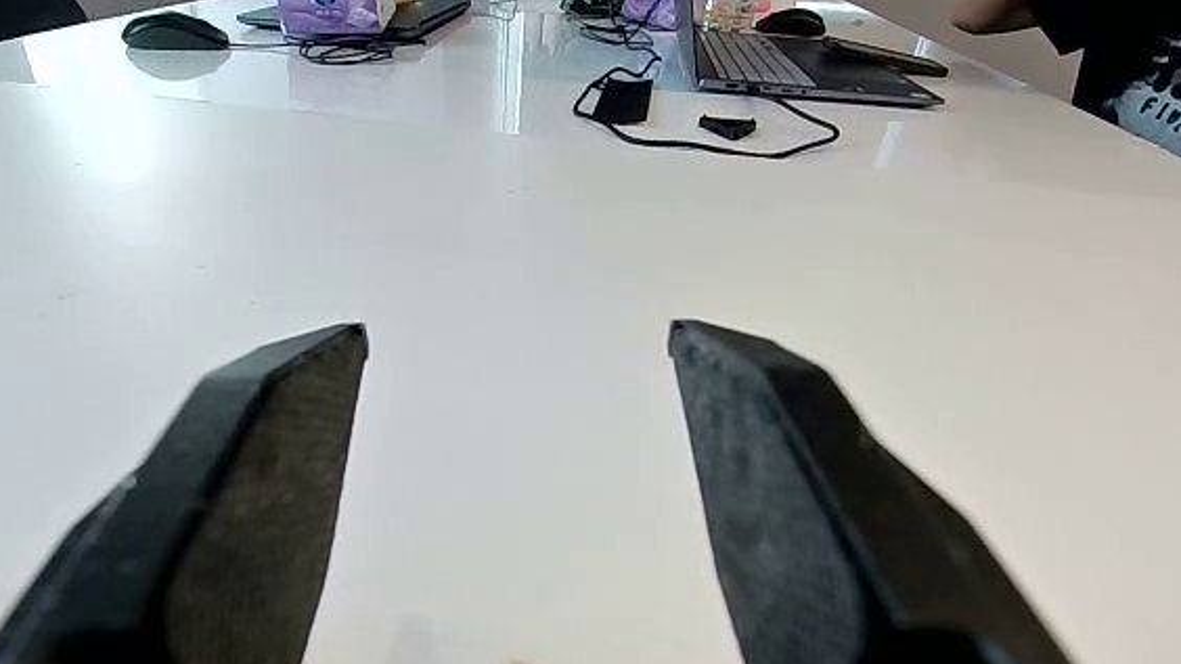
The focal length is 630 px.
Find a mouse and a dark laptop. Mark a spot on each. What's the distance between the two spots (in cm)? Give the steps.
Mouse: pixel (168, 30), depth ≈ 66.7 cm
Dark laptop: pixel (723, 61), depth ≈ 71.7 cm
Gap in the image plane ≈ 59.6 cm
Depth gap = 71.7 − 66.7 = 5.0 cm
Straight-line distance = √(gap in the image plane² + depth gap²) = √(59.6² + 5.0²) = 59.8 cm
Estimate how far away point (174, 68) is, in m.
0.60
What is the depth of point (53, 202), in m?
0.35
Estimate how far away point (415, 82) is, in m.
0.61
